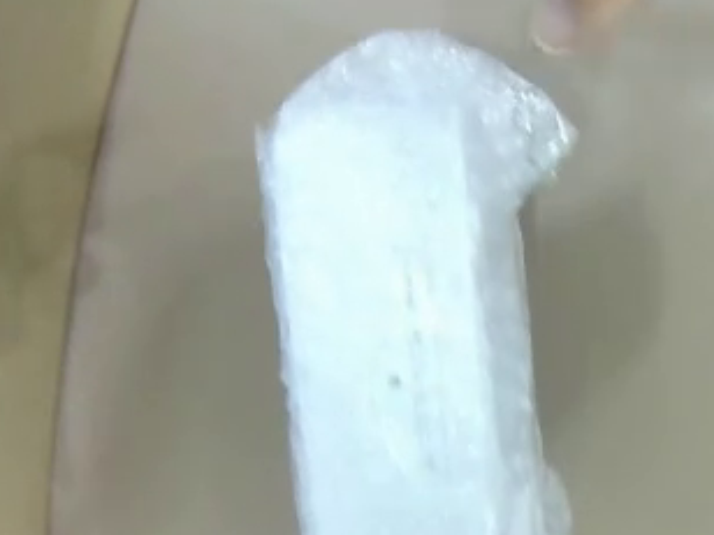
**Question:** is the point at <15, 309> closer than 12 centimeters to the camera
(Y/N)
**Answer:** N

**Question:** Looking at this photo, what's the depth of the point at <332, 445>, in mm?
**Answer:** Roughly 204 millimeters from the viewpoint.

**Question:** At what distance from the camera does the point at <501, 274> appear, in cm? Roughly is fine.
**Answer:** Somewhere near 20 centimeters.

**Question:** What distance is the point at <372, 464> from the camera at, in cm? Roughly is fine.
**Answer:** About 20 centimeters from the camera.

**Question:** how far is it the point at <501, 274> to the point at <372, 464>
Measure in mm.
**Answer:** Around 56 millimeters, point to point.

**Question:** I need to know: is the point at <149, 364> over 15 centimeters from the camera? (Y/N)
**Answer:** Y

